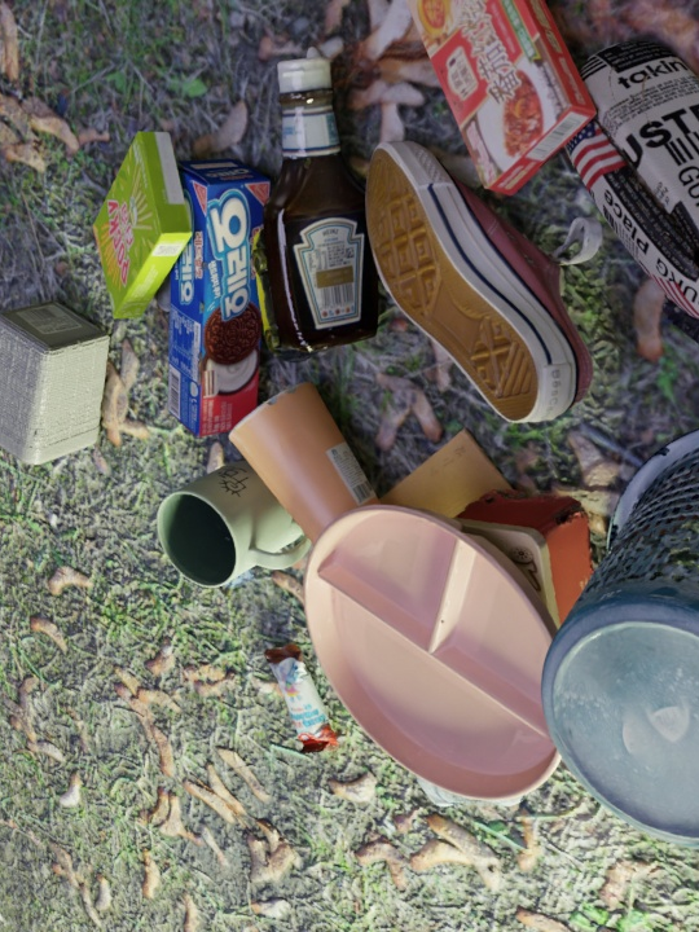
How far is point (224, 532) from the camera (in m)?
0.910
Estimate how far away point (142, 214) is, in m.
0.910
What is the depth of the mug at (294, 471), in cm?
91.0
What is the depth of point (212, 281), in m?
0.891
